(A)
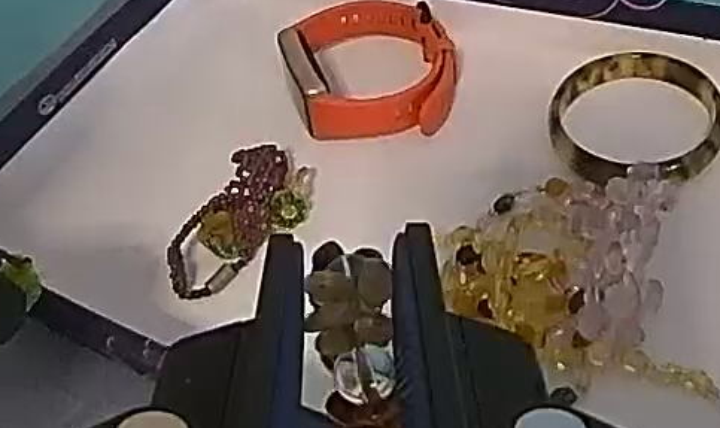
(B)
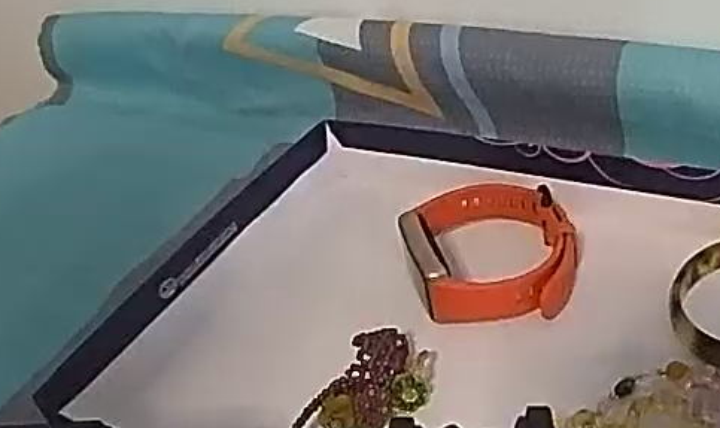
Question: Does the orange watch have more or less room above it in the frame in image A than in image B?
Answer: Less.

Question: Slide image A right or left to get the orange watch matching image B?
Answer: Right.

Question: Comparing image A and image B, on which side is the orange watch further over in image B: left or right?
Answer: Right.

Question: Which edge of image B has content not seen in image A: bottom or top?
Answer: Top.

